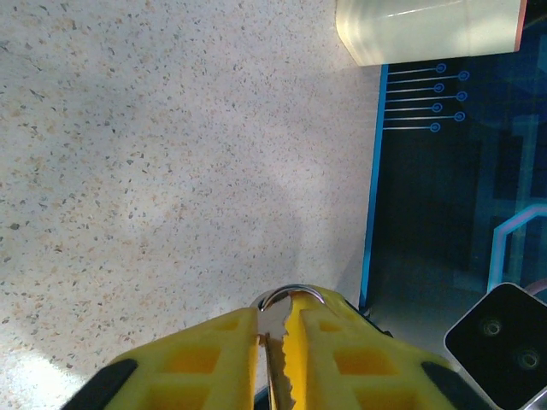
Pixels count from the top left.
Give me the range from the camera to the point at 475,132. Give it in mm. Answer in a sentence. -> The camera is 579 mm from the point at 475,132.
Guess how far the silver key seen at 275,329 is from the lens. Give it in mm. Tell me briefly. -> Close to 98 mm.
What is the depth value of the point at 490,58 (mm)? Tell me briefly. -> Close to 569 mm.
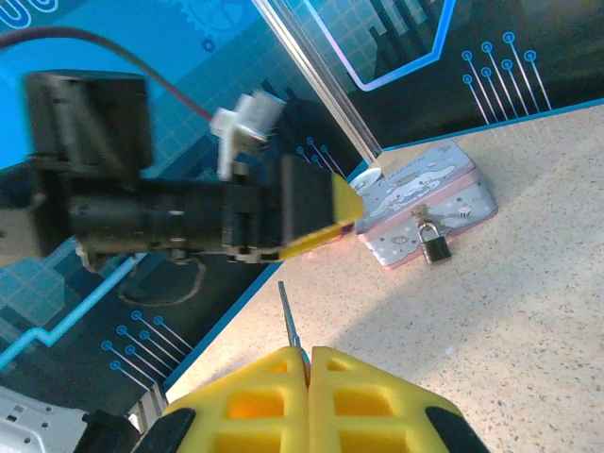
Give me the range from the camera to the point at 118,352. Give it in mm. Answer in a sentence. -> The camera is 705 mm from the point at 118,352.
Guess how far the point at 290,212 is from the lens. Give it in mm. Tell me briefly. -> Close to 238 mm.
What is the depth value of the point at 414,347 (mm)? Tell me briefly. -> Close to 398 mm.
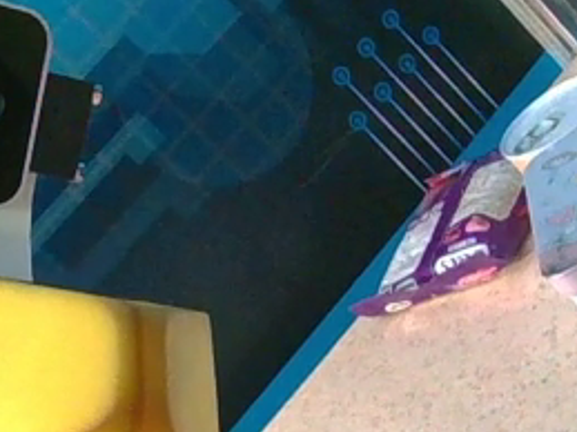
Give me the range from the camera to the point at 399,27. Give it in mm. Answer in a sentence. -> The camera is 846 mm from the point at 399,27.
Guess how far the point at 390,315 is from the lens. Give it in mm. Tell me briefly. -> Close to 700 mm.
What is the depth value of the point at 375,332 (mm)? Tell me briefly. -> Close to 696 mm.
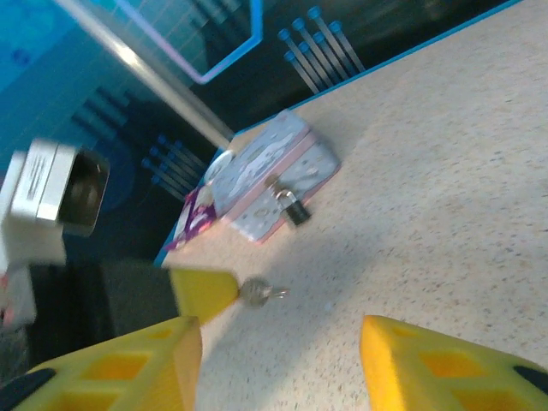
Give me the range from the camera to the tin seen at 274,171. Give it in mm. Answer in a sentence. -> The camera is 440 mm from the tin seen at 274,171.
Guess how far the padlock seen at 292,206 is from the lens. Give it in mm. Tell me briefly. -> Close to 445 mm.
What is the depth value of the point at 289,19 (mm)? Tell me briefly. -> Close to 595 mm.
